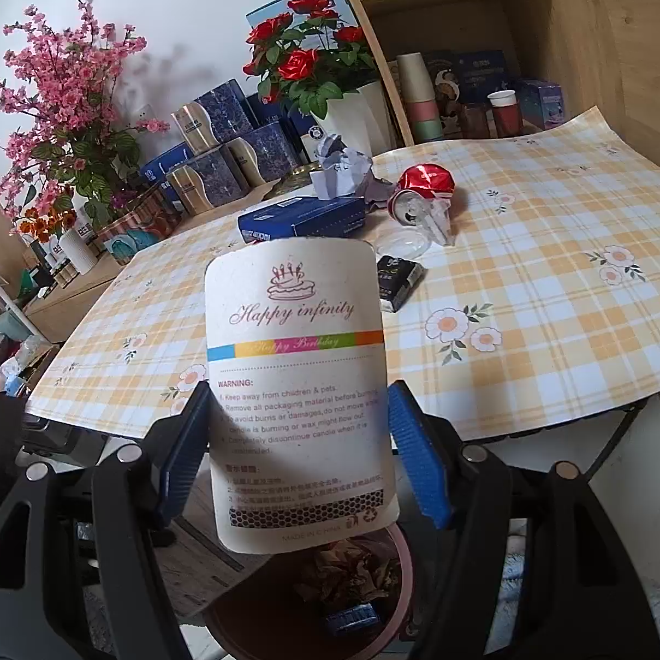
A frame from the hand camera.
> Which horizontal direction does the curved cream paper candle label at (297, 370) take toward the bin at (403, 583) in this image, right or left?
right
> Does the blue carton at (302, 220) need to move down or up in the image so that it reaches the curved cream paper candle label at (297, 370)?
down
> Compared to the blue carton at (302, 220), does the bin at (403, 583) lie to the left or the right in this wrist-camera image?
right
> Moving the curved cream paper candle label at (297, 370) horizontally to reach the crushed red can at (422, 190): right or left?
right
